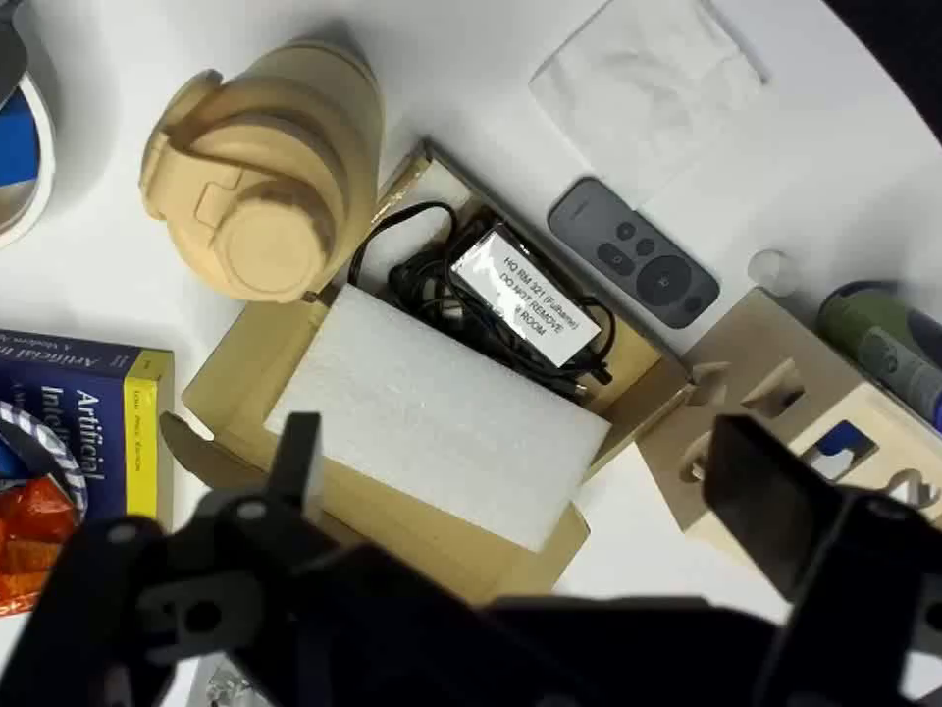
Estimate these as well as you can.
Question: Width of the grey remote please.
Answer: approximately 2 in

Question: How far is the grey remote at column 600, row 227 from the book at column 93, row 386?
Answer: approximately 15 in

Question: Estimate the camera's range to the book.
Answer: approximately 20 in

